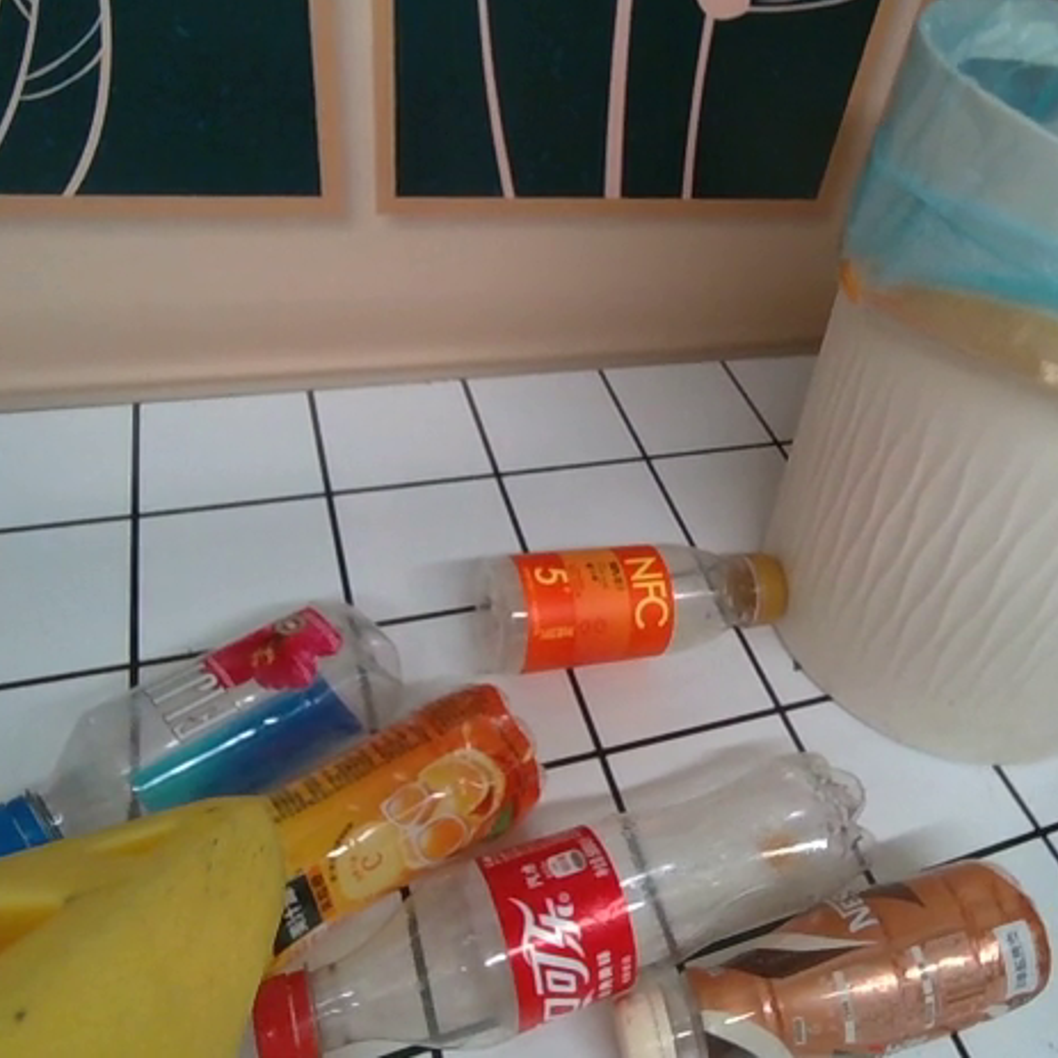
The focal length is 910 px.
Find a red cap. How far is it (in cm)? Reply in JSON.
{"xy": [282, 1002], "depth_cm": 29.3}
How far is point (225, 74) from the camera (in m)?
0.478
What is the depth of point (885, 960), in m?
0.329
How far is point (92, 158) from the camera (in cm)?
48.3
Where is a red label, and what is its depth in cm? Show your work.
Position in the image: (556, 887)
Edge pixels: (541, 842), (583, 1003)
Apparent size = √((583 - 541)² + (1003 - 842)²) = 166 px
Physical size ≈ 5.7 cm
Distance from the camera = focal length × physical size / apparent size = 910 × 5.7 / 166 = 31.2 cm
